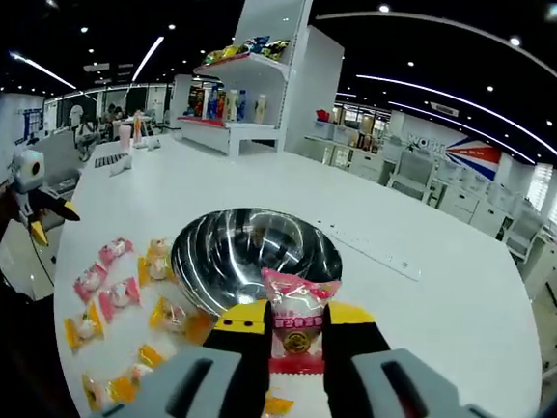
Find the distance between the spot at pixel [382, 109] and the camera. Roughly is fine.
18 ft
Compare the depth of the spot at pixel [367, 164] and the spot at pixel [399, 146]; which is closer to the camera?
the spot at pixel [399, 146]
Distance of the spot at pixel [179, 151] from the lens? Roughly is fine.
3 ft
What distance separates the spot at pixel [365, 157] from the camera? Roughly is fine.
7 ft
